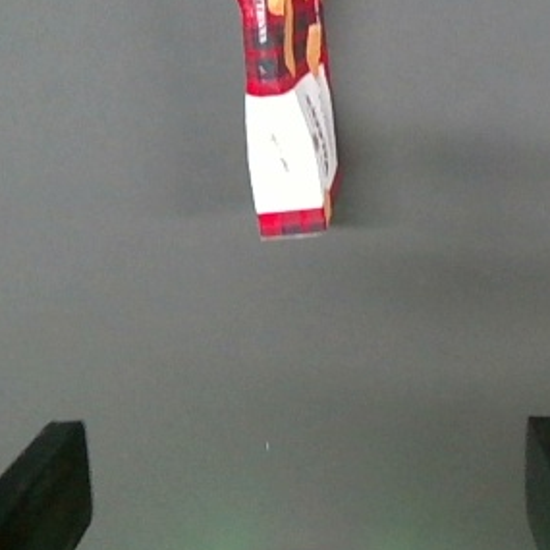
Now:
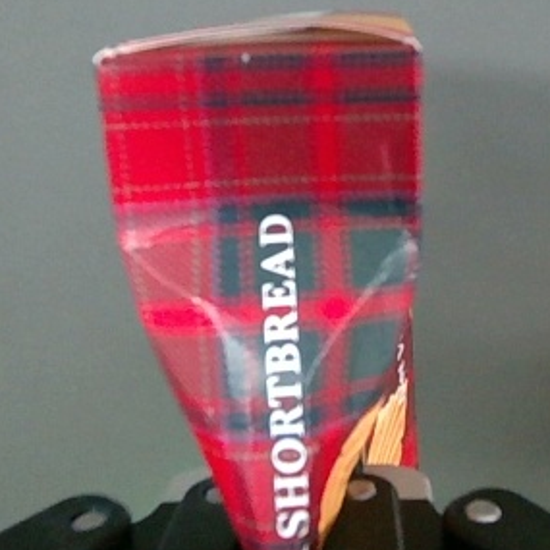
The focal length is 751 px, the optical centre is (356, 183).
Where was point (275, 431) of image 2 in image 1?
moved
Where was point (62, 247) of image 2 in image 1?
[109, 264]
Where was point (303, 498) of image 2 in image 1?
moved
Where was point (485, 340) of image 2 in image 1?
[541, 365]
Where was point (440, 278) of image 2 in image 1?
[496, 299]
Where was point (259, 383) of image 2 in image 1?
moved
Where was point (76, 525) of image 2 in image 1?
on the gripper
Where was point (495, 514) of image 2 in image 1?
on the gripper
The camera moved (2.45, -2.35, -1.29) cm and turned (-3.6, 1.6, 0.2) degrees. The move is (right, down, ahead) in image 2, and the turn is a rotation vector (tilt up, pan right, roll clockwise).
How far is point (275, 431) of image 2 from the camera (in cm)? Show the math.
In image 1: it moved, so can't triangulate
Estimated depth: about 9.7 cm
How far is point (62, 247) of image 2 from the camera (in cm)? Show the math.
In image 1: (109, 264)
Lens distortion: small
With the camera's turn undone = (109, 264) rotated by (3.6, -1.6, -0.2) degrees = (87, 218)
Parallax in y = 218 - 247 = -29 px
Pixels from centre = 218 - 183 = 35 px
Depth = (focal length * move down - pixels from centre * move ahead) / parallax = (751 * (-2.35) - 35 * (-1.29)) / (-29) = (-1764.85 - (-45.15)) / (-29) = -1719.7 / (-29) = 59.3 cm
